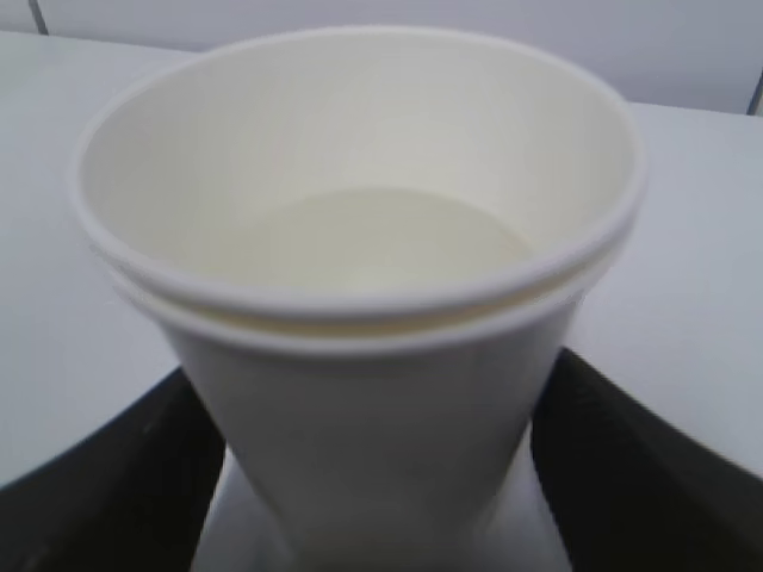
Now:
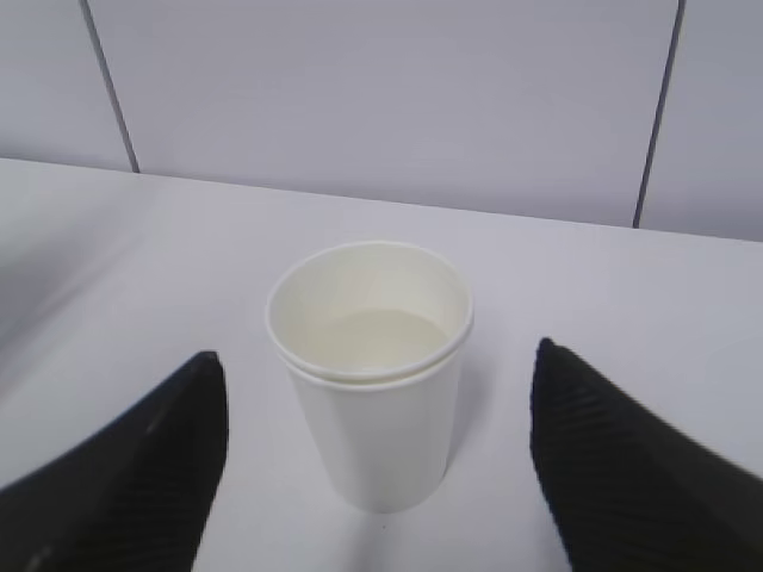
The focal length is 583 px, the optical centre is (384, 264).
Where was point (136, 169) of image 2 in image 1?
[43, 30]
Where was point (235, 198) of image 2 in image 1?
[172, 65]
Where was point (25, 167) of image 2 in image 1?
out of view
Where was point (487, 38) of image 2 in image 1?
out of view
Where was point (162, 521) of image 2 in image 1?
on the gripper
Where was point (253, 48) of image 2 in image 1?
out of view
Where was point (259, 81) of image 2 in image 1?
out of view
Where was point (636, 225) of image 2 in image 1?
[750, 113]
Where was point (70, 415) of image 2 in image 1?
out of view
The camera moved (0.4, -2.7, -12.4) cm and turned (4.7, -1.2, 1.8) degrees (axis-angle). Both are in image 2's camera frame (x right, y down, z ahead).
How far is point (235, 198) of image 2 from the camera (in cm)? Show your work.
In image 1: (172, 65)
Lens distortion: small
Corrected for the turn = (172, 65) rotated by (-4.7, 1.2, -1.8) degrees = (185, 125)
Disparity in y = 125 - 198 = -73 px
Pixels from centre = 125 - 264 = -139 px
Depth = (focal length × move down - pixels from centre × move ahead) / disparity = (583 × (-2.7) - (-139) × (-12.4)) / (-73) = (-1574.1 - 1723.6) / (-73) = -3297.7 / (-73) = 45.2 cm
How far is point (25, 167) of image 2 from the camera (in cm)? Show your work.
In image 1: out of view, so can't triangulate
Estimated depth ≈ 53.1 cm
